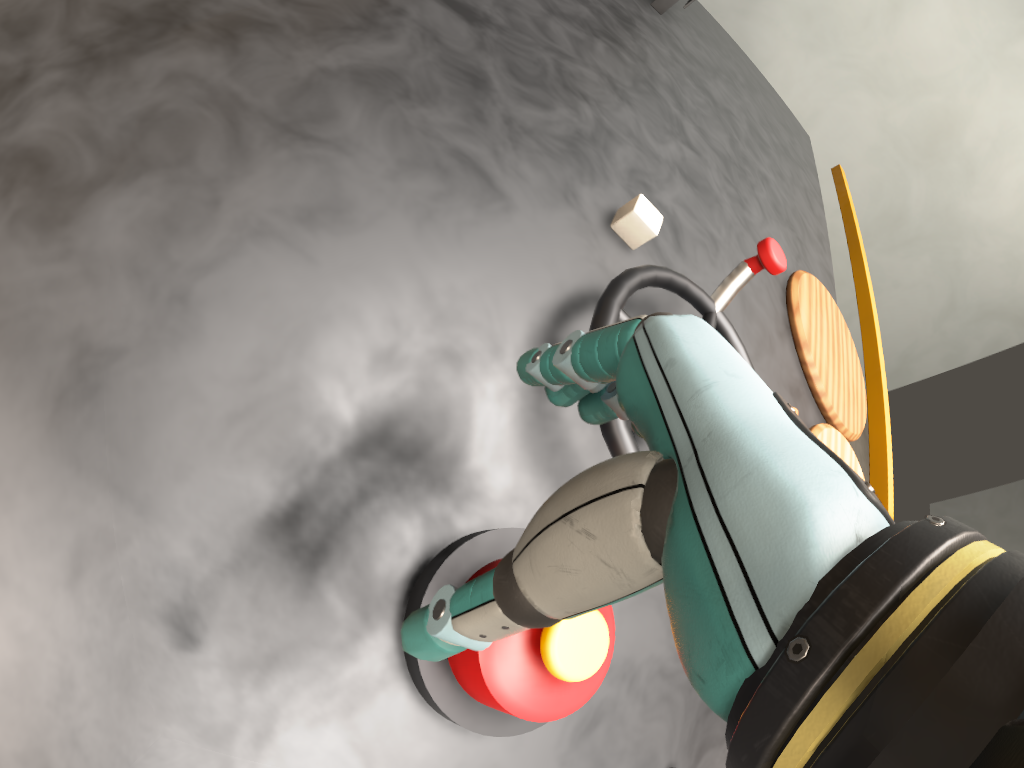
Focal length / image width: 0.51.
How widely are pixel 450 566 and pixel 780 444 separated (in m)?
0.182

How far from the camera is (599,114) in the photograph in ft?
1.554

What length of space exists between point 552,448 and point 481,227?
0.488 feet

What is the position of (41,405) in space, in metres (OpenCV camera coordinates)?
(-0.197, 0.009, 0.154)

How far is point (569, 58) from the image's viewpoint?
484 mm

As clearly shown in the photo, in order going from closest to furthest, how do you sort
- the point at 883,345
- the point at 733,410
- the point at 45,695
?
the point at 733,410
the point at 45,695
the point at 883,345

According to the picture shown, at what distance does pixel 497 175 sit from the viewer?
0.353m

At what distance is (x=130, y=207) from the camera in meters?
0.197

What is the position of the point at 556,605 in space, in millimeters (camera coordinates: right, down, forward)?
(10, 50, 110)

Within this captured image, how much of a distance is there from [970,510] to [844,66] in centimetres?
504.0

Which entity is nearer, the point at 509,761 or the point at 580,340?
the point at 580,340

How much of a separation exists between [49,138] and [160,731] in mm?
289

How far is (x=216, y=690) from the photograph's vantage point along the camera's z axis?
0.540 feet

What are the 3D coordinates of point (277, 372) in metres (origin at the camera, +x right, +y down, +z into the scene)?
(-0.109, -0.005, 0.225)

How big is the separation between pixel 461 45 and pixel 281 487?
0.385 m

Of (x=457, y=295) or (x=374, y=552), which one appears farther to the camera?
(x=457, y=295)

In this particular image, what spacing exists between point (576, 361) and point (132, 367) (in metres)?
0.187

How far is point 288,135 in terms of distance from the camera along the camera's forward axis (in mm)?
262

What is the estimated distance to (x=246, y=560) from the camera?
0.192 metres

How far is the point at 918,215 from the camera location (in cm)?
191.4

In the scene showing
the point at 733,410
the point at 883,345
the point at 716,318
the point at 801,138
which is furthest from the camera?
the point at 883,345

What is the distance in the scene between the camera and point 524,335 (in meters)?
0.321

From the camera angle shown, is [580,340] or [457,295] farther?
[457,295]
